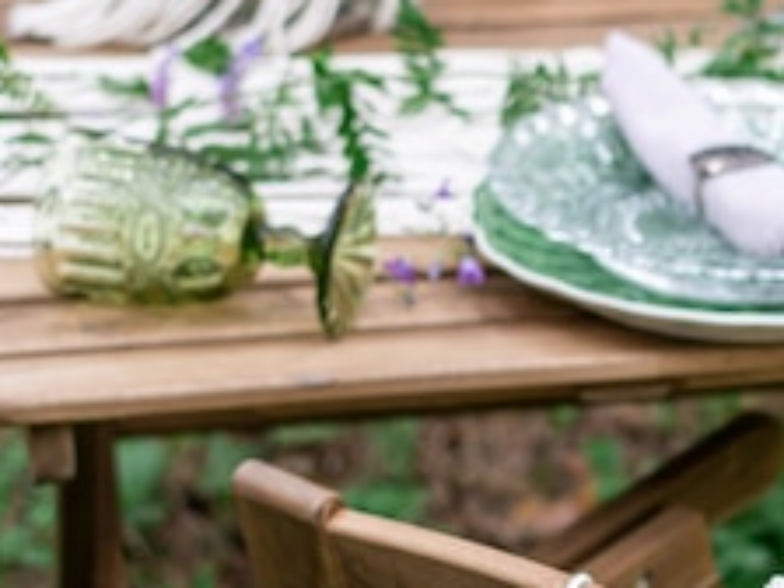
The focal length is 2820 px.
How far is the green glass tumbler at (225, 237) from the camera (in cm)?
193.3
